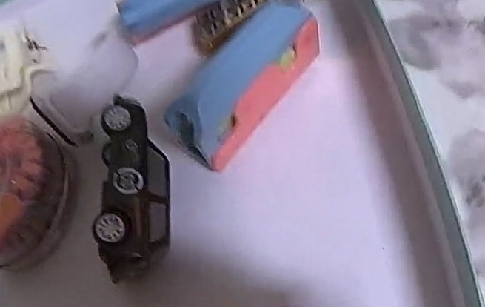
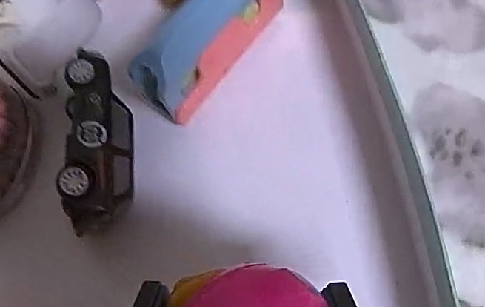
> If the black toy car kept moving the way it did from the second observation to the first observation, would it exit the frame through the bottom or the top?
the bottom
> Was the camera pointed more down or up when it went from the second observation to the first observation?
up
